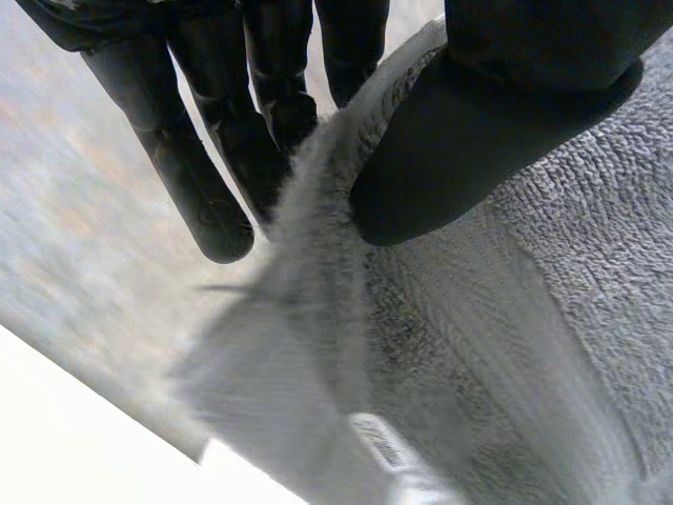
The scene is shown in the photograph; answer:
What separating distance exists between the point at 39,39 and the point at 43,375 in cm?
46.3

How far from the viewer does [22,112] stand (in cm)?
53.5

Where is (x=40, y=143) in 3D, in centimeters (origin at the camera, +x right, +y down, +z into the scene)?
(-39.9, -15.1, 55.0)

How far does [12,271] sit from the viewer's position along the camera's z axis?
0.573 metres

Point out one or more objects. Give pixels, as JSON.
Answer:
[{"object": "small label", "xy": [384, 447]}]

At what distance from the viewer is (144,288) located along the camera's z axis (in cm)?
63.9

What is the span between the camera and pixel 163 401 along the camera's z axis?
68.8cm

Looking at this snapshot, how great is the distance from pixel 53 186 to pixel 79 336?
225 millimetres

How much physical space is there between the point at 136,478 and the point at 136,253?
350 millimetres

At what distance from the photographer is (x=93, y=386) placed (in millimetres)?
645

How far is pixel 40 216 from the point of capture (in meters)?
0.570

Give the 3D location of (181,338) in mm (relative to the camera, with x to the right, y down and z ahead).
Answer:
(-256, 135, 676)

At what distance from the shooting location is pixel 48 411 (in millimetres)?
592

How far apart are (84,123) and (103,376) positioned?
382mm

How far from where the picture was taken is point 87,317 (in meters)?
0.620
